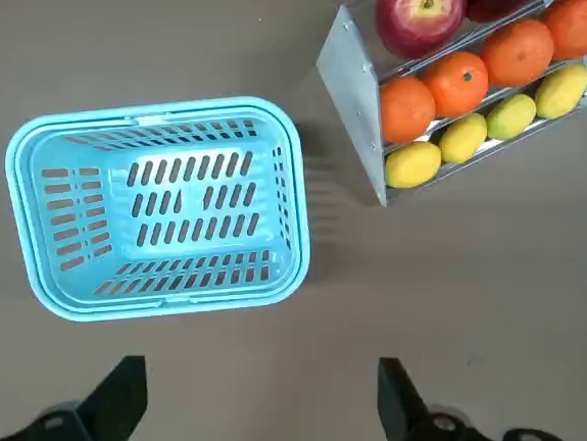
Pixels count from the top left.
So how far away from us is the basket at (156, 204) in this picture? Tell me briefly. In this image, the depth of the basket at (156, 204) is roughly 611 millimetres.
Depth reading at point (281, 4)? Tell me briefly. The range from the camera to point (281, 4) is 582 millimetres.
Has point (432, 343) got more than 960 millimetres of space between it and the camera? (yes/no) no
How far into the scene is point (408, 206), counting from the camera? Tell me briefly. In this image, the depth of point (408, 206) is roughly 628 millimetres.
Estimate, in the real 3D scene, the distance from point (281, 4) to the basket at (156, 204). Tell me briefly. The 3D distance between point (281, 4) and the basket at (156, 204) comes to 349 millimetres.
